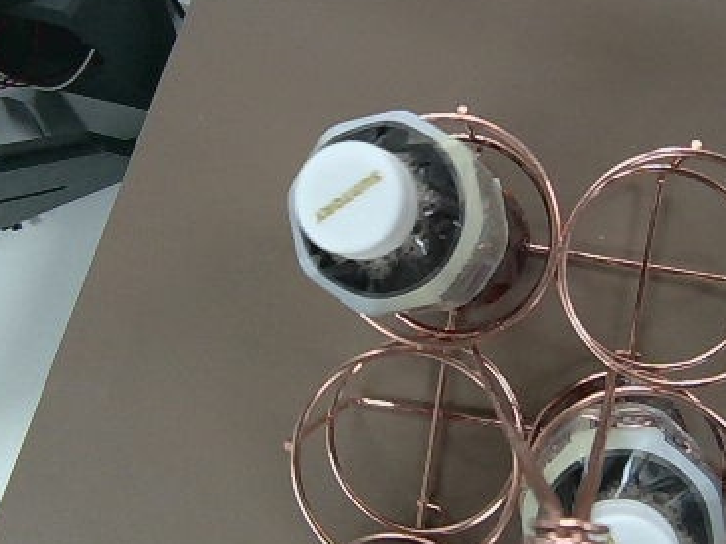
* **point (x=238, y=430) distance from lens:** 0.47 m.
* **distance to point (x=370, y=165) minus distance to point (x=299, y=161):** -0.19 m.
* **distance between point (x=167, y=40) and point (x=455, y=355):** 0.25 m.
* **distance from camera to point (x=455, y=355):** 0.45 m.
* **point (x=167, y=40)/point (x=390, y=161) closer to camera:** Point (x=390, y=161).
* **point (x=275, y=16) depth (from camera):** 0.46 m.
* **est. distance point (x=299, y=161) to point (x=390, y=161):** 0.20 m.
